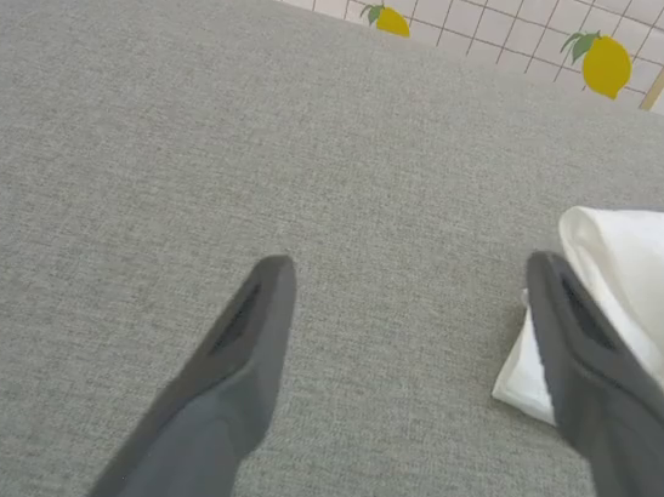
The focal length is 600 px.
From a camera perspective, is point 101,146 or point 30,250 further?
point 101,146

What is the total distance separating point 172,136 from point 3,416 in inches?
5.21

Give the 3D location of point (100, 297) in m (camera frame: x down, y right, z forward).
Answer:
(0.016, -0.074, 0.197)

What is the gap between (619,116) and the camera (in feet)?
1.277

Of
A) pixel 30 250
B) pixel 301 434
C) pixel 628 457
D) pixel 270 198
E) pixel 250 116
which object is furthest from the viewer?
pixel 250 116

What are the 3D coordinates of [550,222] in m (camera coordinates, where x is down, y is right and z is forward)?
(-0.012, 0.102, 0.267)

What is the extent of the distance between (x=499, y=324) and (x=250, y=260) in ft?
0.311

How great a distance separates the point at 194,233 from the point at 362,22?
768 mm

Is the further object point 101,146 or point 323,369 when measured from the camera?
point 101,146

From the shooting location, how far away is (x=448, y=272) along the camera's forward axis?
23.1cm

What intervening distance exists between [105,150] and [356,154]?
0.349 ft

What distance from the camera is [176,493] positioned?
70mm

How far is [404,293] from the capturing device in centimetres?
21.9

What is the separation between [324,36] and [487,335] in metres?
0.242

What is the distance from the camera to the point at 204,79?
0.973 ft

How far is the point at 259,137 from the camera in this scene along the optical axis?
0.270 meters

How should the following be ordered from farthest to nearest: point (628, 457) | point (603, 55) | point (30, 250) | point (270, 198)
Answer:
point (603, 55)
point (270, 198)
point (30, 250)
point (628, 457)

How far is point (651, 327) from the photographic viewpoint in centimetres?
19.4

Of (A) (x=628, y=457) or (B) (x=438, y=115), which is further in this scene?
(B) (x=438, y=115)

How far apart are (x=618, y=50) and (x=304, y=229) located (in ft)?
2.701

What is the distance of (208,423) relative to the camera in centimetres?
7.8

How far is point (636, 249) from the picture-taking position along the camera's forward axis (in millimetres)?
194

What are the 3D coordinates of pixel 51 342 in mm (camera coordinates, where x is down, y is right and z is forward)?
(28, -83, 183)
